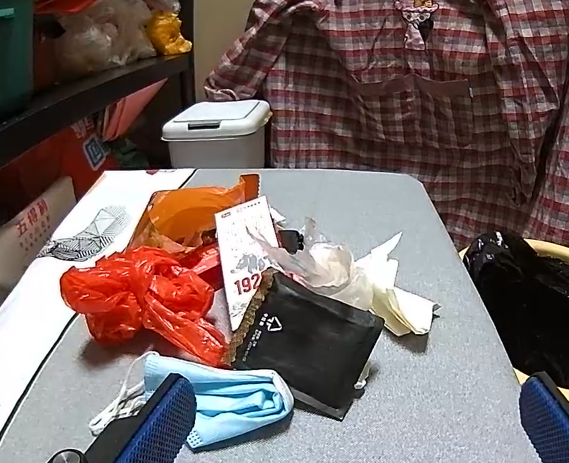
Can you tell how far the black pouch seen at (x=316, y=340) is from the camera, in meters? 0.255 m
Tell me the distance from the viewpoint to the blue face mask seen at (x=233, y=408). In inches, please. 9.1 in
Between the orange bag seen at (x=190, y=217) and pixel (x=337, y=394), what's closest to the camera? Pixel (x=337, y=394)
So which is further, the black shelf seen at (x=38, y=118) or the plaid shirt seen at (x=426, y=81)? The plaid shirt
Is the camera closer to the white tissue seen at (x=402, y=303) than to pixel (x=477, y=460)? Nope
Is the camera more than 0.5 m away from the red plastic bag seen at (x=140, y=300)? Nope
